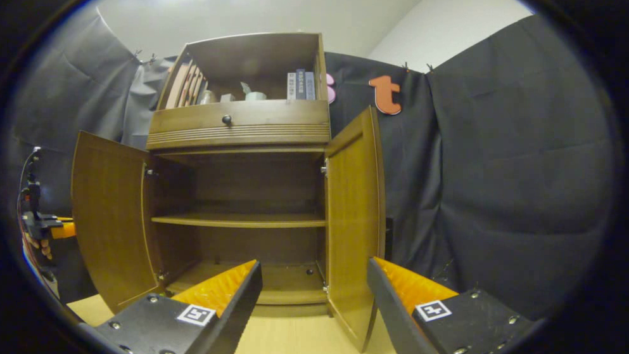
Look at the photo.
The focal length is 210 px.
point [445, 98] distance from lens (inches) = 37.3
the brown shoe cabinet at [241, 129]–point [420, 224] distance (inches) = 37.3
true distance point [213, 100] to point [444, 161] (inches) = 48.8
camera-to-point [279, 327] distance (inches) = 15.8
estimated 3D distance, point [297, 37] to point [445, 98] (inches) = 35.9
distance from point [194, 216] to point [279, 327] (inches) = 17.8
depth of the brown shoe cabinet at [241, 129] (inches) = 19.3
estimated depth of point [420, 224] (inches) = 36.2
